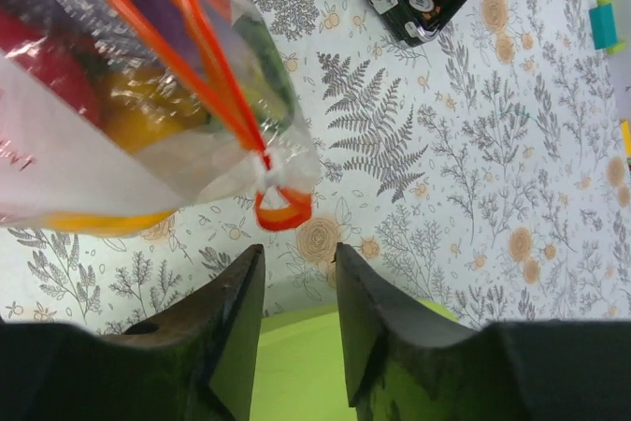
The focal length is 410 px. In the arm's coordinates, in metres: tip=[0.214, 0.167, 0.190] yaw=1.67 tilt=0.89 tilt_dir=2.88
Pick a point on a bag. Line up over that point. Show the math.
Bag: at (100, 109)
Spot straight below the gripper: (207, 211)
Gap right in the picture: about -0.065 m
Gap up in the picture: about 0.047 m
Picture right, in the arm's axes = (cos(yaw), sin(yaw)) = (cos(1.67), sin(1.67)) = (-0.099, 0.995)
Picture up, in the arm's axes = (-sin(yaw), cos(yaw)) = (-0.995, -0.099)
Move = gap right * picture right + gap up * picture up = -0.065 * (-0.099, 0.995) + 0.047 * (-0.995, -0.099) = (-0.040, -0.069) m
Goal = tip + move = (0.214, 0.167) + (-0.040, -0.069) = (0.174, 0.098) m
Distance to move = sqrt((-0.040)^2 + (-0.069)^2) = 0.080 m
Lined up already (within 0.02 m)? 0.080 >= 0.02, so no
